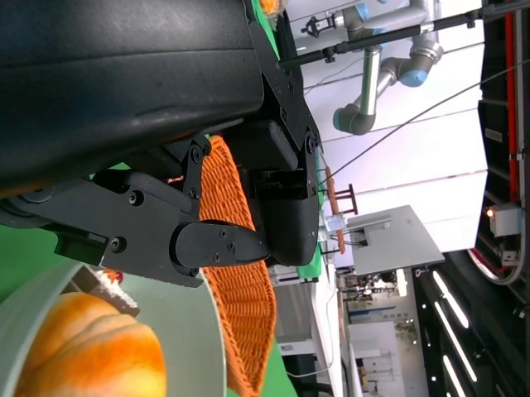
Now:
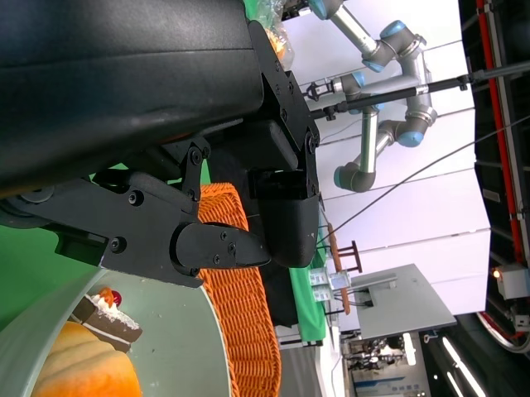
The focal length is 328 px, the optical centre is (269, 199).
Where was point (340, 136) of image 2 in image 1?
[341, 76]
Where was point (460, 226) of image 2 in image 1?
[457, 167]
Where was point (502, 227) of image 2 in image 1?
[500, 167]
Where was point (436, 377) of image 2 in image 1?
[424, 306]
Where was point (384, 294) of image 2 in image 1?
[379, 234]
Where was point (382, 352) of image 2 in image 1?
[375, 285]
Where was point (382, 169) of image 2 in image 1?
[382, 110]
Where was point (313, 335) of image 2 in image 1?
[310, 273]
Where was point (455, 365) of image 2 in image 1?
[443, 296]
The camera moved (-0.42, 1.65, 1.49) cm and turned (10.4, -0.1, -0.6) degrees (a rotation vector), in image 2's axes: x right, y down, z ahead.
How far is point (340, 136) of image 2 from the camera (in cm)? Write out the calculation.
Same point in image 1: (341, 76)
Lens distortion: small
Without the rotation = (341, 76) rotated by (-10.4, 0.1, 0.6) degrees = (339, 141)
Parallax in y = 141 - 136 = 5 px, too small to triangulate
Estimated depth ≈ 195.2 cm
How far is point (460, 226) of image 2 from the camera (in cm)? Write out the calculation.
Same point in image 1: (457, 167)
Lens distortion: small
Without the rotation = (457, 167) rotated by (-10.4, 0.1, 0.6) degrees = (458, 229)
Parallax in y = 229 - 226 = 3 px, too small to triangulate
Estimated depth ≈ 200.9 cm
